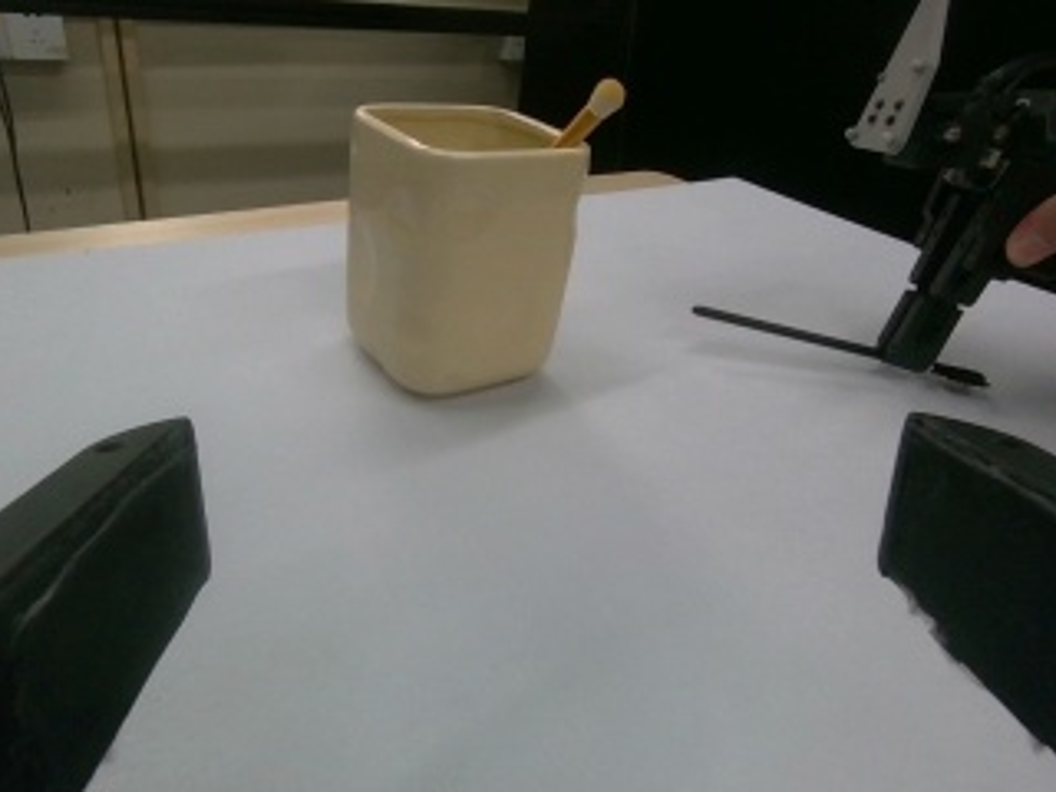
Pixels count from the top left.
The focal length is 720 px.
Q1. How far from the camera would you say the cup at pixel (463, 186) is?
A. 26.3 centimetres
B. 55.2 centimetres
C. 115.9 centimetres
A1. A

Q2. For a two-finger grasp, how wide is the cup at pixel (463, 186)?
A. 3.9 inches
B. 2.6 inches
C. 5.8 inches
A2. A

